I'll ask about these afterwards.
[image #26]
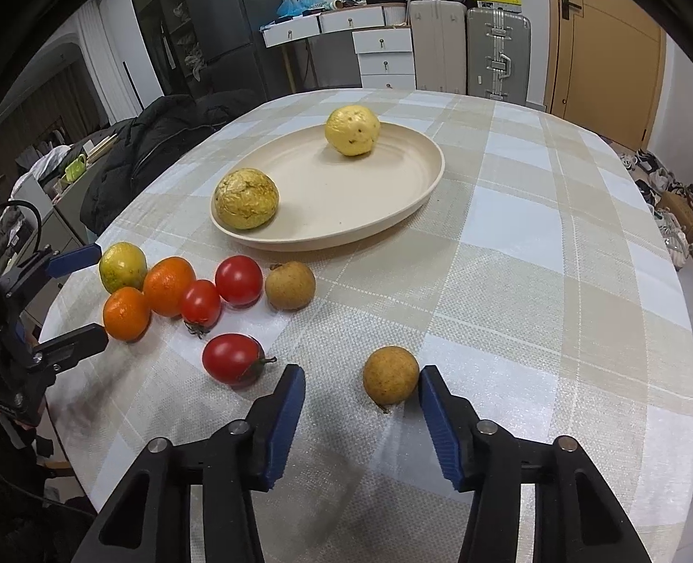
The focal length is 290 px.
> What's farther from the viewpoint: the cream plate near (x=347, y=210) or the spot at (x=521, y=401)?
The cream plate near (x=347, y=210)
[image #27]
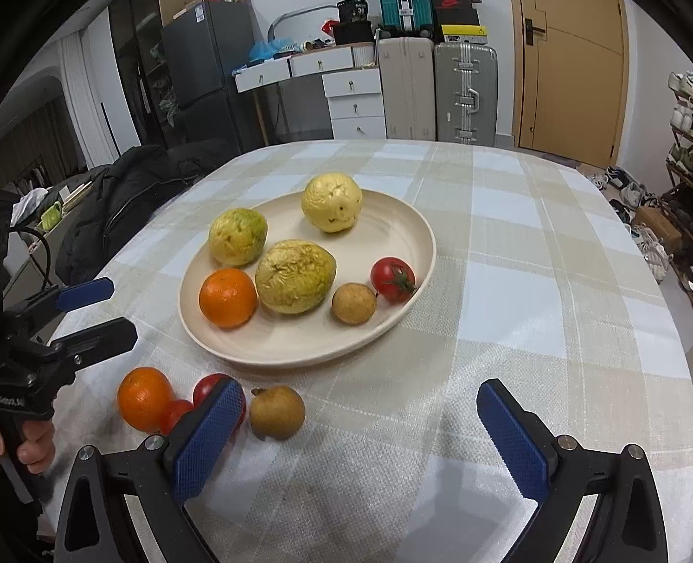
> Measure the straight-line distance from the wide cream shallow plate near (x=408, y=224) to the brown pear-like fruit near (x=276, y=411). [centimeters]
Roughly 18.3 cm
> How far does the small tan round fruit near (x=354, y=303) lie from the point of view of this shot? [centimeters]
Roughly 17.3 cm
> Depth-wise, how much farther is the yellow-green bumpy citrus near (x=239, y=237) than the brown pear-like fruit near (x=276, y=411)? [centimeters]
Roughly 9.1 cm
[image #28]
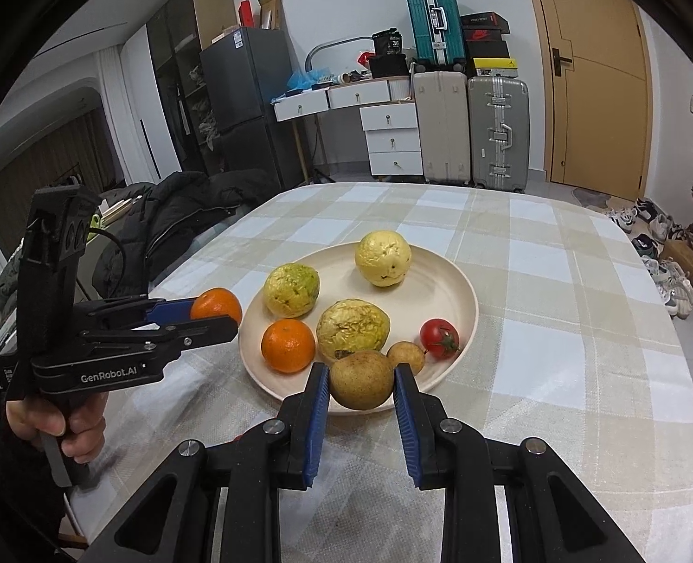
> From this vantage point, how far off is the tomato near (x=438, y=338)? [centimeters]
Roughly 19.1 cm
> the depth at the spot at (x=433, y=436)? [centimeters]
Roughly 6.8 cm
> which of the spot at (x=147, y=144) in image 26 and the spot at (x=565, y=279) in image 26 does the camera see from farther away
The spot at (x=147, y=144) in image 26
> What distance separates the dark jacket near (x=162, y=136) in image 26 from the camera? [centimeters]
Roughly 63.1 cm
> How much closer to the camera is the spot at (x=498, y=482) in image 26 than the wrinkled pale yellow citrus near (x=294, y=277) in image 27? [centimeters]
12.4 cm
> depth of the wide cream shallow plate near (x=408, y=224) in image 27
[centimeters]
Roughly 24.1 cm
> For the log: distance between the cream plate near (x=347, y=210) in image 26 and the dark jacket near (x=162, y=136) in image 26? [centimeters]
Roughly 78.4 cm
